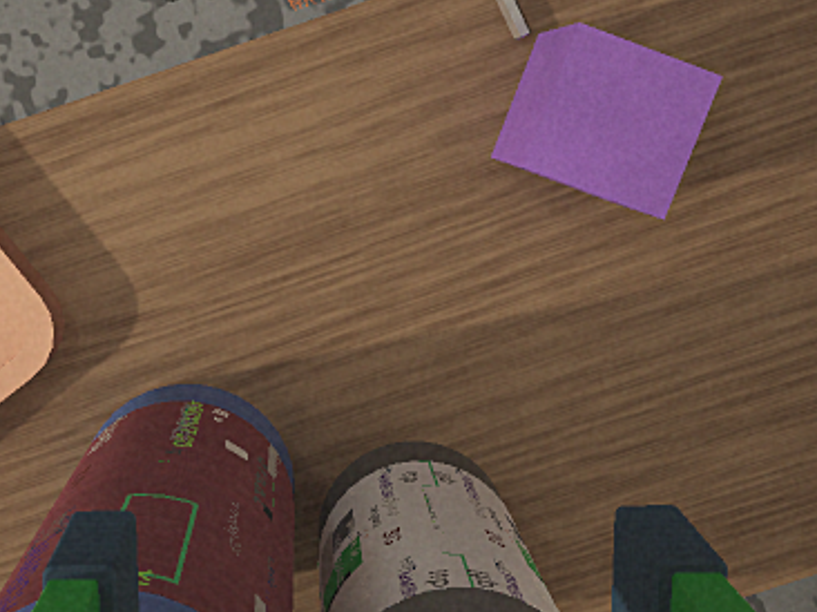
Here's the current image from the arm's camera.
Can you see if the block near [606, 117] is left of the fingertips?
no
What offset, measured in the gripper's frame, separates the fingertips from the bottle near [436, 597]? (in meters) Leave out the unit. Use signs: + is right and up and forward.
(0.02, -0.03, 0.05)
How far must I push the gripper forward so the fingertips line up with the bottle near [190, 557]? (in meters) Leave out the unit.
0.04
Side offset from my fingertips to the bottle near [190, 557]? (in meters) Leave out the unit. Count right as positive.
-0.03
